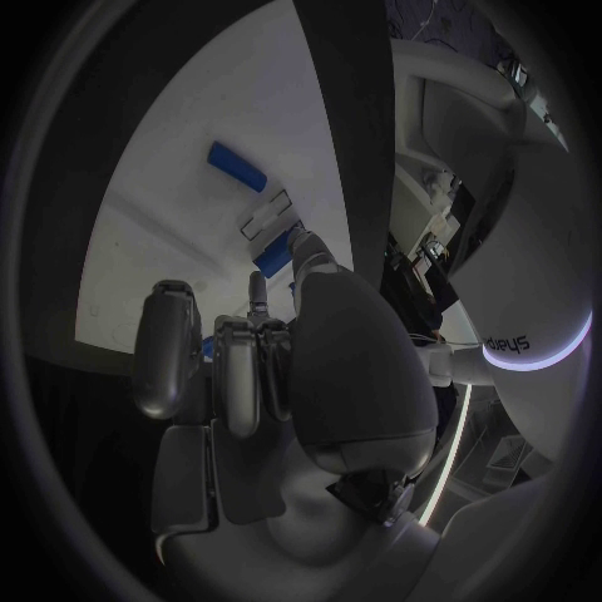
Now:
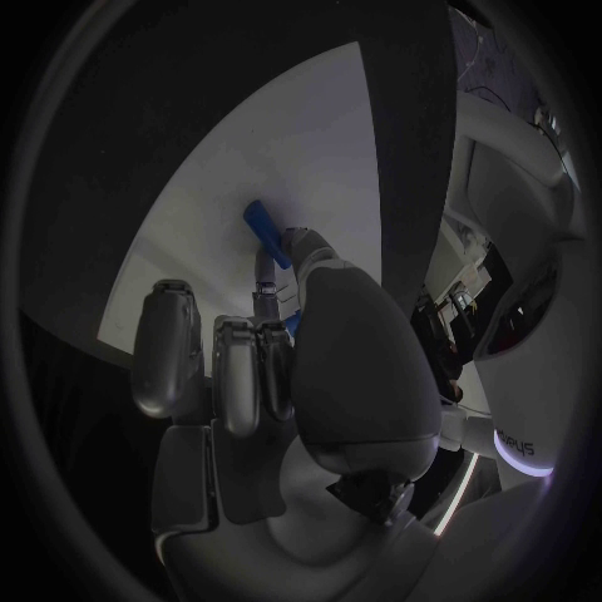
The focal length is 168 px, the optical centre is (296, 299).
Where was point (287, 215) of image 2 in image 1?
[245, 149]
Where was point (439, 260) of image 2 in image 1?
[407, 215]
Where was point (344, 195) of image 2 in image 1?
[295, 125]
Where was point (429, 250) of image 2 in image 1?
[389, 183]
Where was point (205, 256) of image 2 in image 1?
[171, 202]
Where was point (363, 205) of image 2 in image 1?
[314, 134]
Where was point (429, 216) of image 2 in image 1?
[382, 146]
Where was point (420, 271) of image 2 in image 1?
[385, 207]
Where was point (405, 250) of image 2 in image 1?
[365, 182]
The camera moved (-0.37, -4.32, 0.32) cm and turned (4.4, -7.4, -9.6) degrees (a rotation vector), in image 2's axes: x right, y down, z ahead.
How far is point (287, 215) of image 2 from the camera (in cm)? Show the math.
Match in image 1: (245, 149)
Lens distortion: too large to triangulate
Depth by eye ≈ 12.1 cm
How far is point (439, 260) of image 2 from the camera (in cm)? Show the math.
Match in image 1: (407, 215)
Lens distortion: too large to triangulate
Depth by eye ≈ 93.0 cm
